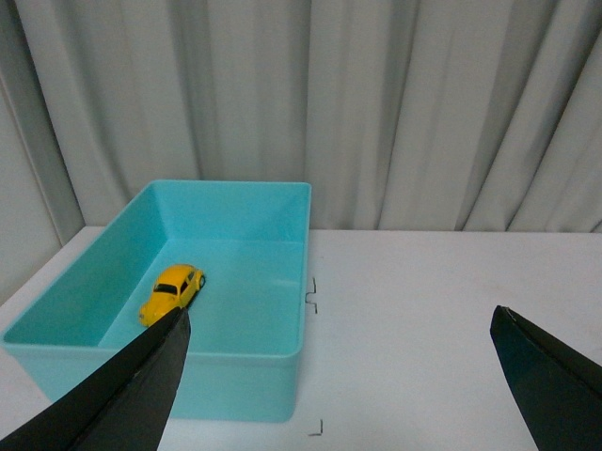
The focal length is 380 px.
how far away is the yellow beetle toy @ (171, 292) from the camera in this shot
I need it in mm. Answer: About 418 millimetres.
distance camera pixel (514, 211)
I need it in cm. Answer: About 57.8 centimetres.
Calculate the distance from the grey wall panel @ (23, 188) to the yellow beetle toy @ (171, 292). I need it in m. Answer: About 0.279 metres.
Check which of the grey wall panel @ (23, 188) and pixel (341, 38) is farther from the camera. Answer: The grey wall panel @ (23, 188).
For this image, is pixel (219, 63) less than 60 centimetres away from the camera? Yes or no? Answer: Yes.
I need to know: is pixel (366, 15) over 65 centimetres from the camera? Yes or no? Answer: No.
